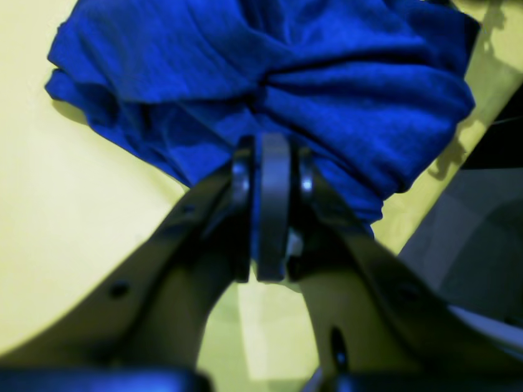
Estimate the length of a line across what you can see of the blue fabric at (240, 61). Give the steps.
True size ≈ 21.4 cm
Edge pixels: (61, 24), (470, 110)
Apparent size = √((470 - 61)² + (110 - 24)²) = 418 px
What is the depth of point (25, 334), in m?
0.170
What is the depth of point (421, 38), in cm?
18.3
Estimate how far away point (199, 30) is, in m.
0.141
